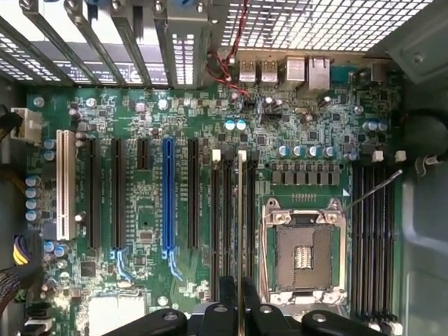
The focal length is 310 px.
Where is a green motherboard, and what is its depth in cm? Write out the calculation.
Position in the image: (142, 118)
Edges: (29, 221), (349, 198)
Size in the image = sqrt((349 - 29)^2 + (221 - 198)^2) = 321 px
Real size ≈ 27.2 cm
Depth = focal length * real size / size in the image = 310 * 27.2 / 321 = 26.3 cm
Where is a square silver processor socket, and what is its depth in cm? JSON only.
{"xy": [304, 255], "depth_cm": 26.7}
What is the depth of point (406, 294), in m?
0.270
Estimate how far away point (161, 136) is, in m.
0.259
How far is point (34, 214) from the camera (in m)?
0.242
